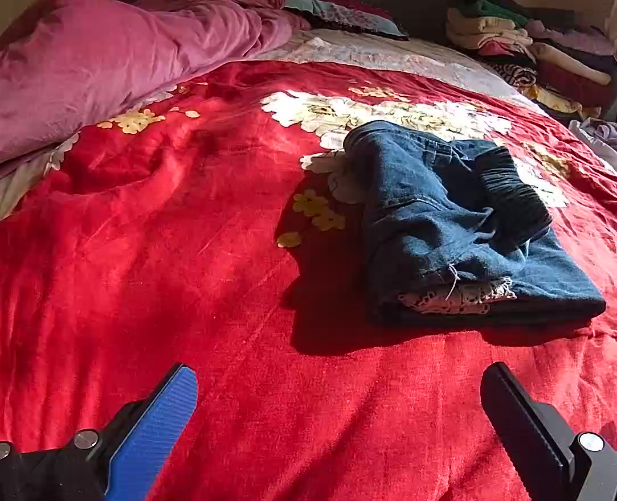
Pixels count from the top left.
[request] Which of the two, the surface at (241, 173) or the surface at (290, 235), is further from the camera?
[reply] The surface at (241, 173)
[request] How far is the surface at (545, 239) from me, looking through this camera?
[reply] 24.9 cm
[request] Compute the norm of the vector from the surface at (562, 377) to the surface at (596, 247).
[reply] 19.0 cm
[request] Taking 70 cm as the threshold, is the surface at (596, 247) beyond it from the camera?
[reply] No
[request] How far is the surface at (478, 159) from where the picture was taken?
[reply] 25.7 cm
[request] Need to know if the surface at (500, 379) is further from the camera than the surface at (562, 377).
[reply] No
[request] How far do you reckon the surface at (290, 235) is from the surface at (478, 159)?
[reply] 16.4 cm
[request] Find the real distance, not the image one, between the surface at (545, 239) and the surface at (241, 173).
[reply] 26.5 cm
